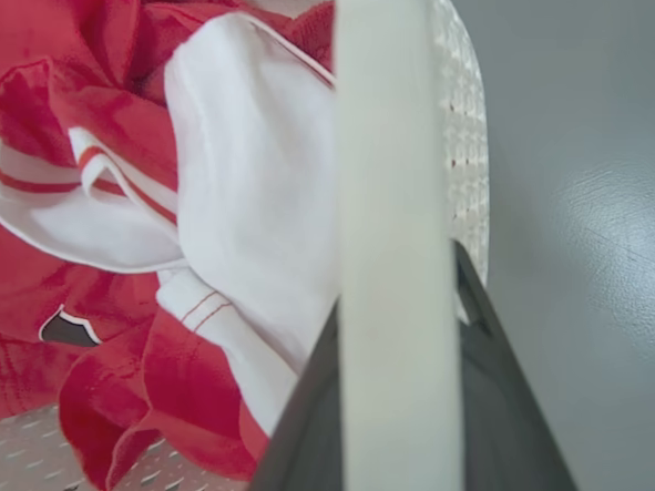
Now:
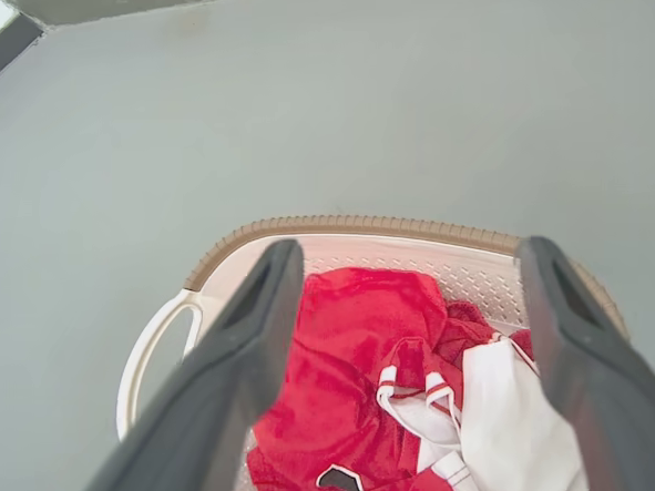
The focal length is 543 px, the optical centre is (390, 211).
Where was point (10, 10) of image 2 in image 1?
out of view
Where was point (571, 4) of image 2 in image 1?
out of view
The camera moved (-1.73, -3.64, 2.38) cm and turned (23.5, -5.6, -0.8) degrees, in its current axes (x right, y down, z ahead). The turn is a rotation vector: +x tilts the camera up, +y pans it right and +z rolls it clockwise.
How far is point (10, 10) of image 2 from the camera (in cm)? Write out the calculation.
Same point in image 1: out of view, so can't triangulate
Depth ≈ 82.4 cm
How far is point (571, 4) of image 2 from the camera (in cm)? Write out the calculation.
Same point in image 1: out of view, so can't triangulate
Depth ≈ 49.8 cm
